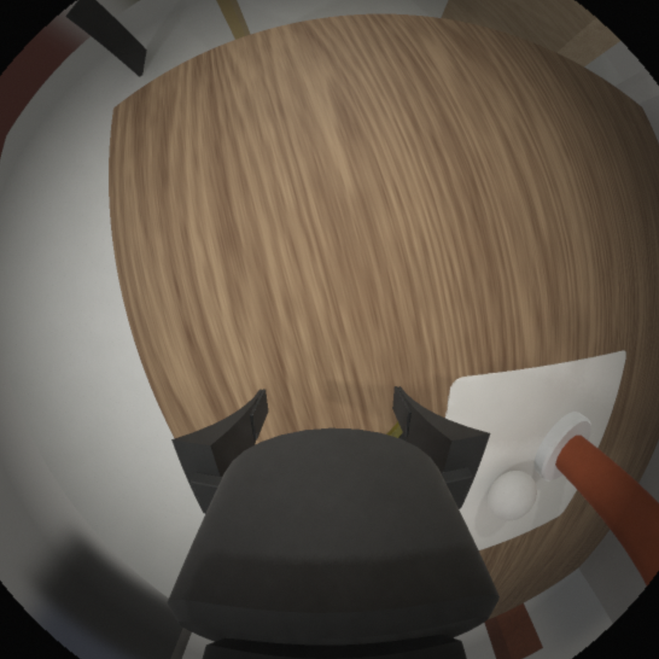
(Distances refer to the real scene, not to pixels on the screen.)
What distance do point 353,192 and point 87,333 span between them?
1.905 metres

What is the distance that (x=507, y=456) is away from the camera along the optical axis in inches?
8.00

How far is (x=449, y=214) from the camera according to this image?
0.165 meters

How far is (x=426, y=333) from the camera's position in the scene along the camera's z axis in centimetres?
18.2

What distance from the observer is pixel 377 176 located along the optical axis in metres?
0.161

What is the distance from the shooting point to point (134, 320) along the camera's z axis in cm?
18.7

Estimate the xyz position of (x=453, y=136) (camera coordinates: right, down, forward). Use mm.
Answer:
(102, -157, 151)

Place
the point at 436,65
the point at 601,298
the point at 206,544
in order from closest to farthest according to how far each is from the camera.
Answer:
the point at 206,544 → the point at 436,65 → the point at 601,298

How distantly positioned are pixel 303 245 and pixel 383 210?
0.062 metres

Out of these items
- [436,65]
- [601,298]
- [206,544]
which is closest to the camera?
[206,544]

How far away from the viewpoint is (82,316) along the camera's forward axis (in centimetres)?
113.9

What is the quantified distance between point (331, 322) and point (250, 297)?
6.2 cm

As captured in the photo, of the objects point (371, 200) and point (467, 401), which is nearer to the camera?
point (371, 200)

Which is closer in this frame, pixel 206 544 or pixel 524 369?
pixel 206 544

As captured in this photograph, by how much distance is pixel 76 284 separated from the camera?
1.098 meters

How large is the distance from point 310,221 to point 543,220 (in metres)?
0.209

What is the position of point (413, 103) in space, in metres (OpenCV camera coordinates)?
(0.070, -0.187, 0.146)

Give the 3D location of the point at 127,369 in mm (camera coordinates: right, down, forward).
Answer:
(-1213, 245, 1192)

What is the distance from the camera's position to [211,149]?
0.517 feet

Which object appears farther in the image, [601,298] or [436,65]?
[601,298]

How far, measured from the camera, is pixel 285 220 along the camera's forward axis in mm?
169

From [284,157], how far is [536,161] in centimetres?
23.2

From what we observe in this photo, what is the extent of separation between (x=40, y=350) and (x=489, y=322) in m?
2.902
